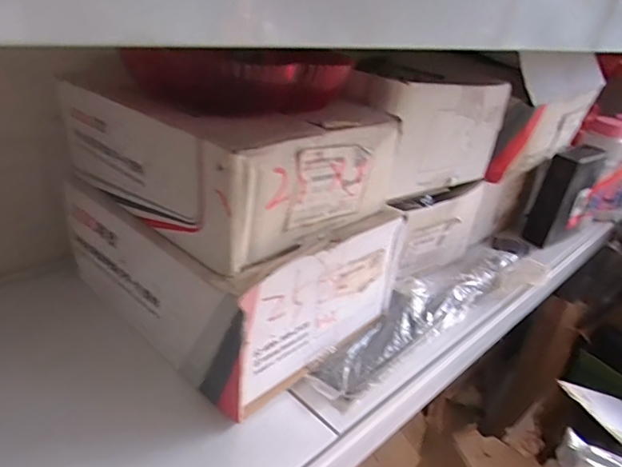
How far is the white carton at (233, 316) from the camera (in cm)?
48.1
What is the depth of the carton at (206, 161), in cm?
43.6
